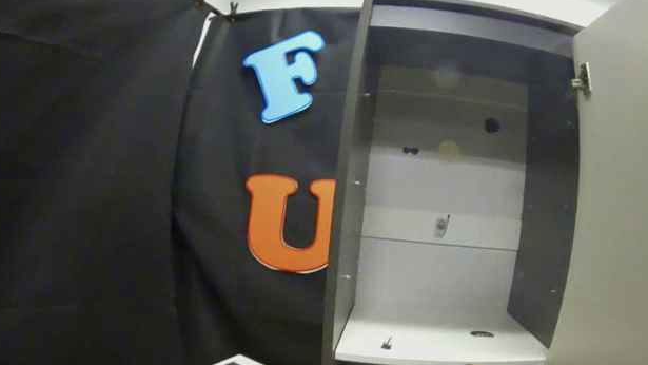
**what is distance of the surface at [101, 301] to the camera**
It's roughly 26.7 in from the lens.

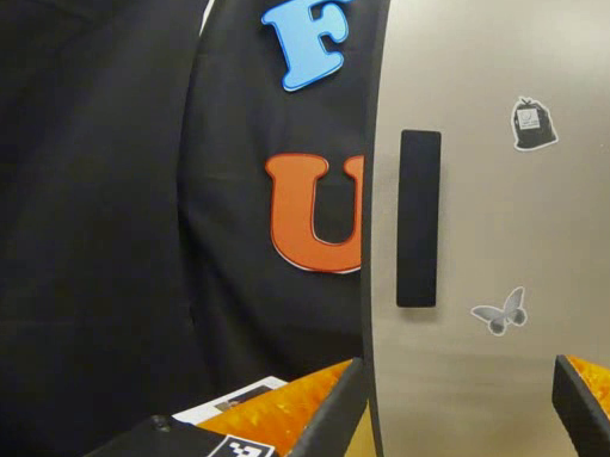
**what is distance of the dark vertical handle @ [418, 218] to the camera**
It's roughly 11.6 in from the lens.

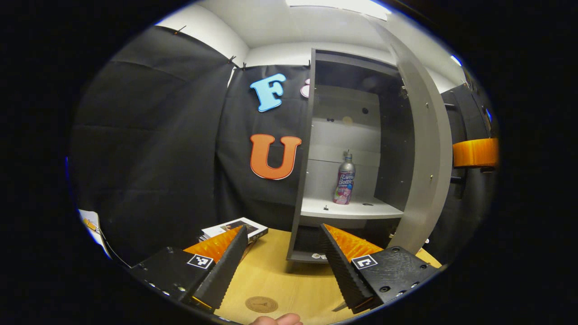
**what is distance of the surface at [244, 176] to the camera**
It's roughly 33.1 in from the lens.

